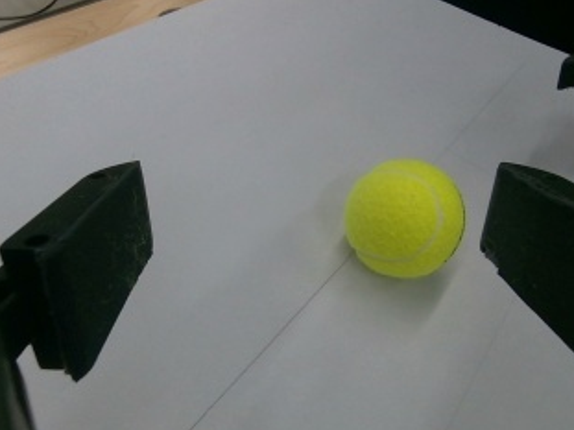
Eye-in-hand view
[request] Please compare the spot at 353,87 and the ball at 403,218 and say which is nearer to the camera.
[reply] The ball at 403,218.
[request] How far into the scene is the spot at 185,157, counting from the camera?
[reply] 27.3 cm.
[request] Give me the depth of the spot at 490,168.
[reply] 30.9 cm.
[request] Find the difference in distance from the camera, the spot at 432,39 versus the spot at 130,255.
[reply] 33.7 cm.
